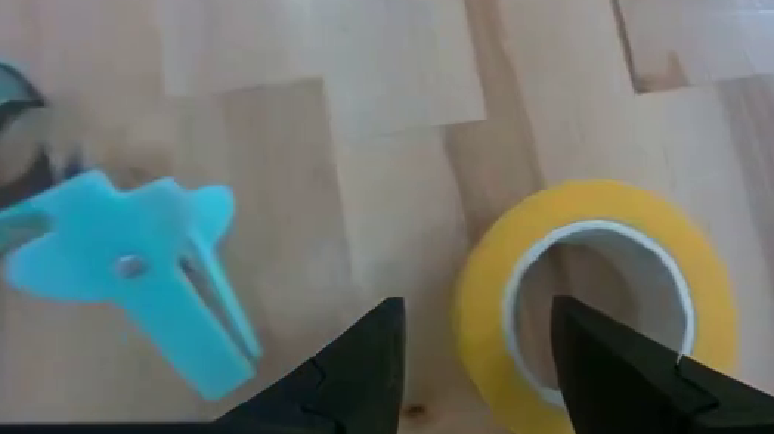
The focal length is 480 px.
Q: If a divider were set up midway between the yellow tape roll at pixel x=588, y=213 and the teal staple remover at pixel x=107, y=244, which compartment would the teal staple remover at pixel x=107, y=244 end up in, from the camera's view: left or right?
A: left
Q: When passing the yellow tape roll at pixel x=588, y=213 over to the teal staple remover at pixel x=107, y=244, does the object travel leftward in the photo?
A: yes
